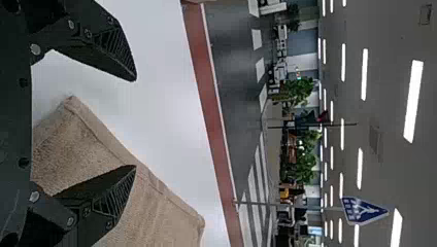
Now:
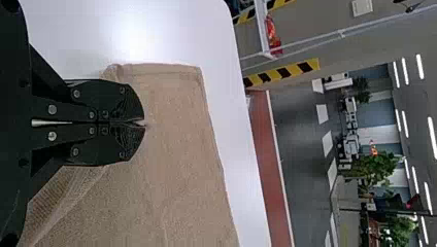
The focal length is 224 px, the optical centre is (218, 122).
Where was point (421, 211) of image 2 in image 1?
[326, 122]
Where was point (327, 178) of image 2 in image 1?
[258, 102]
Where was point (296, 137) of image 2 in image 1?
[232, 61]
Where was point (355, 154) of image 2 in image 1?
[282, 80]
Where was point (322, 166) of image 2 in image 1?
[254, 91]
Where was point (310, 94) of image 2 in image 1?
[246, 15]
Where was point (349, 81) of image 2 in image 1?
[283, 6]
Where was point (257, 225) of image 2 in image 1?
[192, 122]
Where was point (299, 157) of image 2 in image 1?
[235, 82]
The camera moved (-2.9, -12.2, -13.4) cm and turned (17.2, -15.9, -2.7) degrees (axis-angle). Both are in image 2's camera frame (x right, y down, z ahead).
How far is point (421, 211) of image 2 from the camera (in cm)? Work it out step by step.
Match in image 1: (326, 122)
Lens distortion: small
Corrected for the turn = (326, 122) rotated by (-17.2, 15.9, 2.7) degrees = (425, 208)
Shift in x = 425 - 421 = 4 px, too small to triangulate
Estimated depth ~ 508.5 cm
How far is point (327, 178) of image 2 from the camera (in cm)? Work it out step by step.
Match in image 1: (258, 102)
Lens distortion: small
Corrected for the turn = (258, 102) rotated by (-17.2, 15.9, 2.7) degrees = (329, 176)
Shift in x = 329 - 327 = 2 px, too small to triangulate
Estimated depth ~ 587.2 cm
